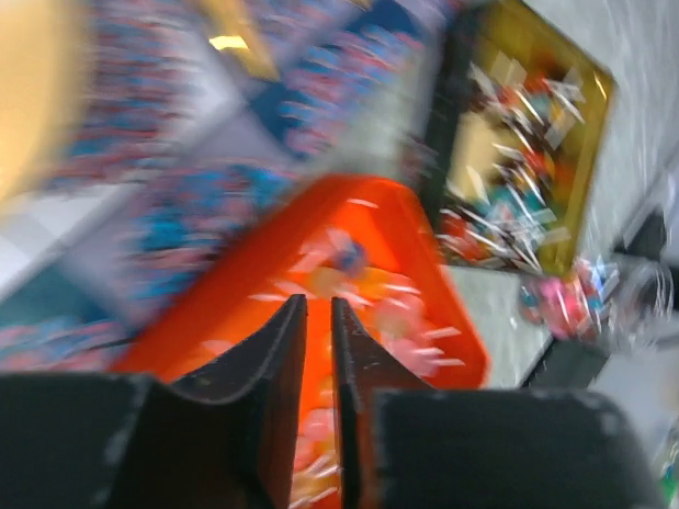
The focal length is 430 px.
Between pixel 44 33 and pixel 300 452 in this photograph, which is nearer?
pixel 44 33

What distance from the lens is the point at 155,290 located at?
21.3cm

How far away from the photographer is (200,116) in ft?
0.711

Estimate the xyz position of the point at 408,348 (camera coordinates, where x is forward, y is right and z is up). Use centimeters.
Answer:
(31.9, 5.1, -6.9)

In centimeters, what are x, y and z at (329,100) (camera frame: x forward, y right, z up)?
(24.5, -0.6, 8.8)

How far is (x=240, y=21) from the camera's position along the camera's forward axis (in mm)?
217

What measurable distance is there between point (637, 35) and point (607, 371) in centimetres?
40.7

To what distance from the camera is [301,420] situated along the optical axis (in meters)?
0.288

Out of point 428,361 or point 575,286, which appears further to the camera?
point 575,286

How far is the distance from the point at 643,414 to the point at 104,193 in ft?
2.709

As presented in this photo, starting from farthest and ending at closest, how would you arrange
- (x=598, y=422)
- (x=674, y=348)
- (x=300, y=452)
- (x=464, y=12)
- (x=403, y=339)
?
(x=674, y=348) > (x=403, y=339) > (x=300, y=452) > (x=464, y=12) > (x=598, y=422)

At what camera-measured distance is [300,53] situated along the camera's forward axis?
0.240 m

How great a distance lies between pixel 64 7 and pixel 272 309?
17.4 cm

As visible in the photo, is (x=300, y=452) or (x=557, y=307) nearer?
(x=300, y=452)

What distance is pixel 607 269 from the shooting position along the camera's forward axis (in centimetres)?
41.3

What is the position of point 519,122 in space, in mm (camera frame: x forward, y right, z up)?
(353, 148, 109)

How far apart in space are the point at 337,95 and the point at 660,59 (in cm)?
47.1

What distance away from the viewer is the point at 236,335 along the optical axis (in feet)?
0.814

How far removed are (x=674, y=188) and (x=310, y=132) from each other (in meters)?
0.584

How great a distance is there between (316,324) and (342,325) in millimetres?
170

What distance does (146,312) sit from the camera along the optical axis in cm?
21.1

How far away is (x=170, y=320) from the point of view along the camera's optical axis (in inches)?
8.20

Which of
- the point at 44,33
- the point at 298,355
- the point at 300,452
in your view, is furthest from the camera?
the point at 300,452
